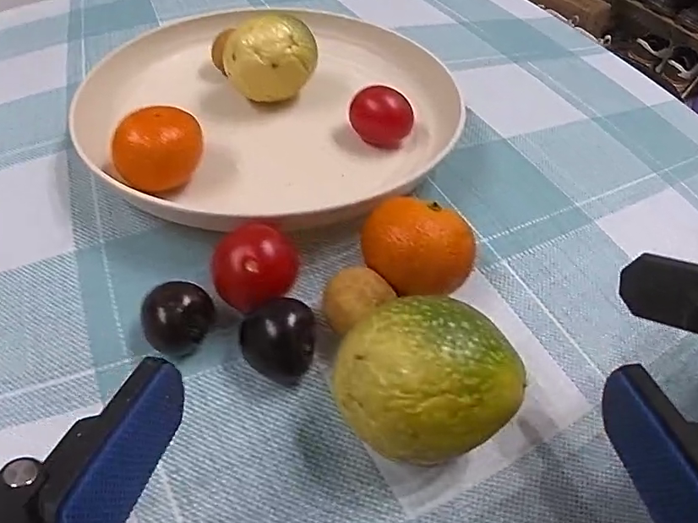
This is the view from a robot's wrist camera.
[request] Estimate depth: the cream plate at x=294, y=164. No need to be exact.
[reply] Approximately 0.26 m
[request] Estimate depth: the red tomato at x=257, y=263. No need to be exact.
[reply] Approximately 0.18 m
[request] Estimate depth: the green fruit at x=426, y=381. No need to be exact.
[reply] Approximately 0.13 m
